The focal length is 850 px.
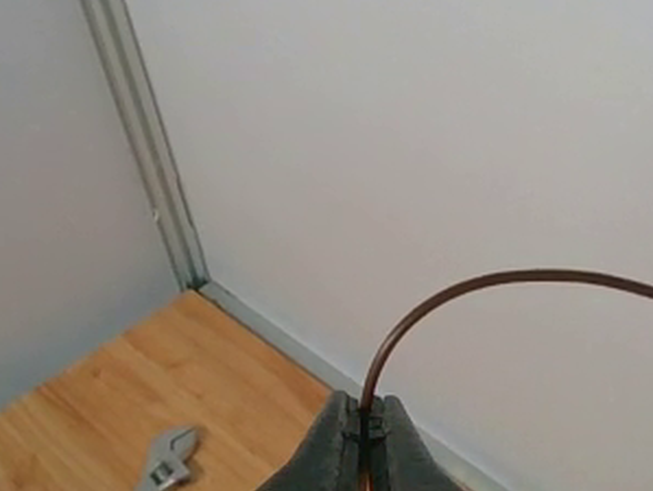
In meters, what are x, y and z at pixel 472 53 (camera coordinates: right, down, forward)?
(0.088, -0.115, 0.514)

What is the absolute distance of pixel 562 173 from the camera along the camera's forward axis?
503mm

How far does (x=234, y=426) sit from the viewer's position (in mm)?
837

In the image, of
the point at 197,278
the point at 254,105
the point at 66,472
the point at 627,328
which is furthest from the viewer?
the point at 197,278

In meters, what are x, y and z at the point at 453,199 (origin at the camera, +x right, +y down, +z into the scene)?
(0.089, -0.032, 0.598)

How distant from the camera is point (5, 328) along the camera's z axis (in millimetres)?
933

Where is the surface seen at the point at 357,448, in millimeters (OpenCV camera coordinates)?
(4, 28, 116)

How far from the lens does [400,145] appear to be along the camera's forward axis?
61.4 centimetres

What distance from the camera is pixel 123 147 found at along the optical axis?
95.1 centimetres

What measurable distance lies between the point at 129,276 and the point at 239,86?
0.34 meters

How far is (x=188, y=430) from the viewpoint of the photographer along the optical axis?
32.59 inches

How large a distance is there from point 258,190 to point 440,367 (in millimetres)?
251

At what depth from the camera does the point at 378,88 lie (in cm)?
60.4

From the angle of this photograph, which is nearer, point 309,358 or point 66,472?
point 66,472

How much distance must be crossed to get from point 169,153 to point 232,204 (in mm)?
118

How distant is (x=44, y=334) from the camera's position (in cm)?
97.0

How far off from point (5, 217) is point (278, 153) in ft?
1.04

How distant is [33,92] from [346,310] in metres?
0.38

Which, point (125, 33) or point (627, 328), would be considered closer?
point (627, 328)

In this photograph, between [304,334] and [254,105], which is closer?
[254,105]

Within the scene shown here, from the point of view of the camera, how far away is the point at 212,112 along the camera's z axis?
82.6cm

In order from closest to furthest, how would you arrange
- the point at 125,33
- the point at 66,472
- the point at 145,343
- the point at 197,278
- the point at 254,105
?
the point at 254,105 < the point at 66,472 < the point at 125,33 < the point at 145,343 < the point at 197,278

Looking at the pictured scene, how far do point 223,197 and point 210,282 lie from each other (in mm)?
177
